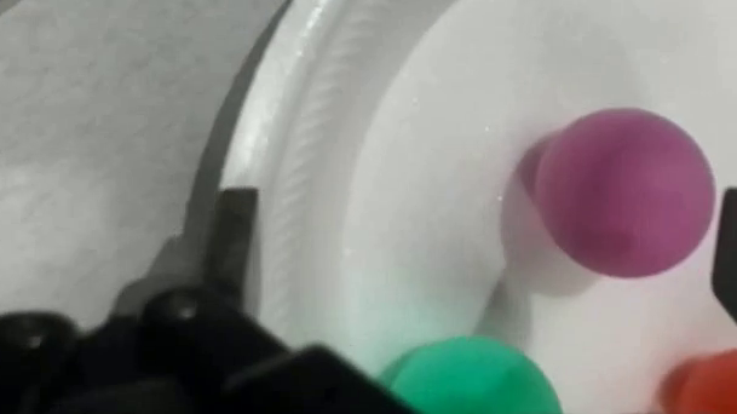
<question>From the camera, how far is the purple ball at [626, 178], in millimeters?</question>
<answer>The depth is 187 mm.</answer>
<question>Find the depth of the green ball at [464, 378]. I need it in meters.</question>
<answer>The green ball at [464, 378] sits about 0.194 m away.</answer>
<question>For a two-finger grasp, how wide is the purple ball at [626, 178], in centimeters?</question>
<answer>My estimate is 3.7 cm.</answer>
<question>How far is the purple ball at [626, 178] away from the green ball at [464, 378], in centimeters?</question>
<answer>Close to 5.6 cm.</answer>
